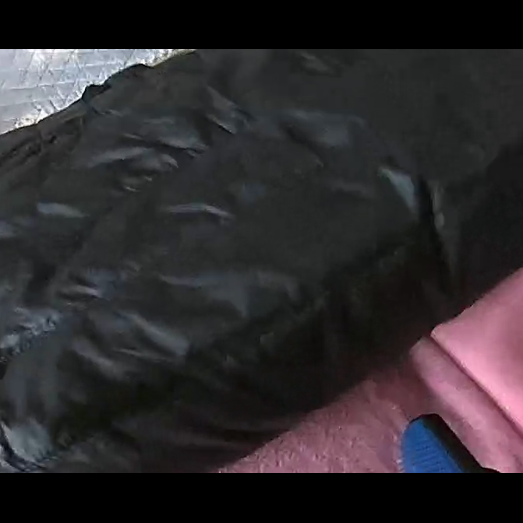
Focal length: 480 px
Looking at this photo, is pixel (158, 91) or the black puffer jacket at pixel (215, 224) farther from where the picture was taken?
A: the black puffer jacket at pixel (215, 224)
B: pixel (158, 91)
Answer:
B
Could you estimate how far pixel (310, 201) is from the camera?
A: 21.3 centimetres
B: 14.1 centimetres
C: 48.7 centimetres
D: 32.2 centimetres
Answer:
B
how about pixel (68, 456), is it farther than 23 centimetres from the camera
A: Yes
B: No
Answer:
B
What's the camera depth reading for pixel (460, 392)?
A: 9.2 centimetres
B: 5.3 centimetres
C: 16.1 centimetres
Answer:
C
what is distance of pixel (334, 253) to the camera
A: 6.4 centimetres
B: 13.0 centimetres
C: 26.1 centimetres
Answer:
B
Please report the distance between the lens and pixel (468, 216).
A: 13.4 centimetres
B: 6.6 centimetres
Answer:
A
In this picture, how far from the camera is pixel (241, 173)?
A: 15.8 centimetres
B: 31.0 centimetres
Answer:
A
